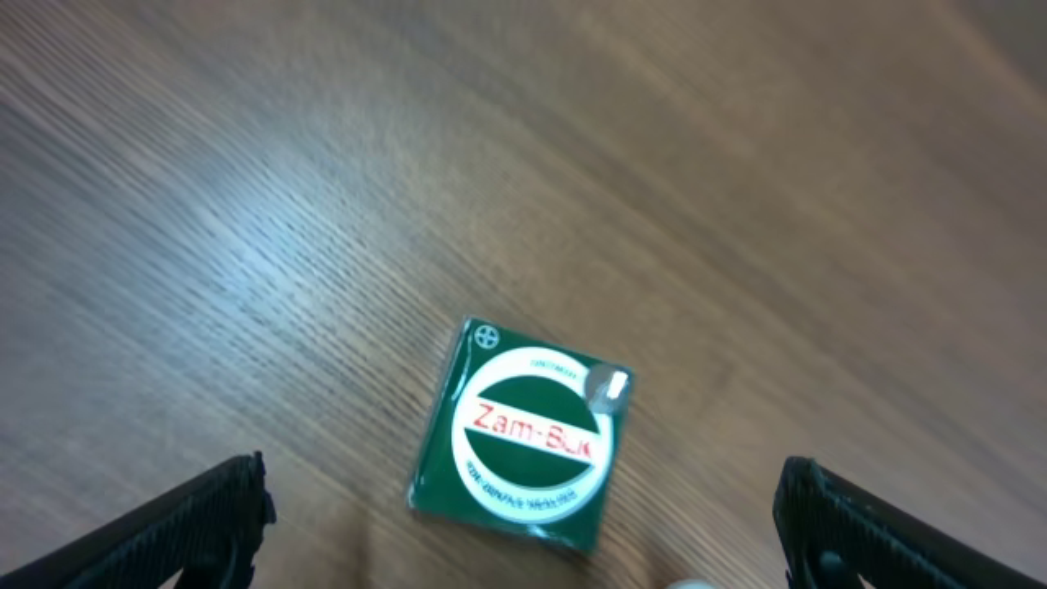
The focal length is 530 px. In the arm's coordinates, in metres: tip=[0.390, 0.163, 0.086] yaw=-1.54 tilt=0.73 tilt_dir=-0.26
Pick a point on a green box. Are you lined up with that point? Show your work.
Green box: at (532, 401)
Going straight down, the gripper lands at: (461, 458)
Offset right in the picture ~ 0.023 m
Offset up in the picture ~ 0.017 m
Picture right, in the arm's axes = (cos(yaw), sin(yaw)) = (cos(-1.54), sin(-1.54)) = (0.031, -1.000)
Picture up, in the arm's axes = (-sin(yaw), cos(yaw)) = (1.000, 0.031)
Move = offset right * picture right + offset up * picture up = 0.023 * (0.031, -1.000) + 0.017 * (1.000, 0.031) = (0.018, -0.022) m
Target = tip + move = (0.390, 0.163) + (0.018, -0.022) = (0.408, 0.141) m
Distance to move = sqrt(0.018**2 + (-0.022)**2) = 0.028 m
Lined up (within 0.02 m)? 0.028 >= 0.02, so no
